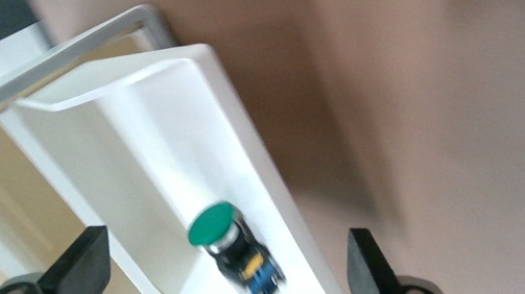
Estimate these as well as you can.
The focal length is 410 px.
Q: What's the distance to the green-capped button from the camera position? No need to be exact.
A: 0.31 m.
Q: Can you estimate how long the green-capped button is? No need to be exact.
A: 0.04 m.
